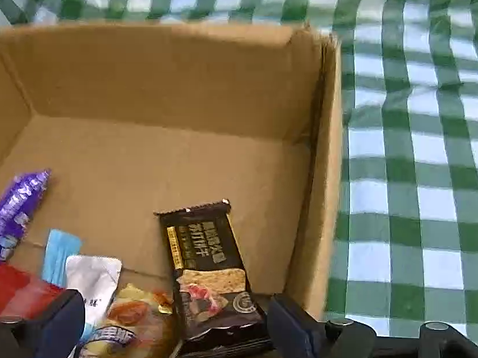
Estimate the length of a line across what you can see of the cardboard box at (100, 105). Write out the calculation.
True size ~ 16.7 cm
Edge pixels: (82, 251), (111, 24)
Size in the image = sqrt((111 - 82)**2 + (251 - 24)**2) = 229 px
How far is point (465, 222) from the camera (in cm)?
28.3
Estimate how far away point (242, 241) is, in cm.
28.5
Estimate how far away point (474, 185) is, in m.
0.298
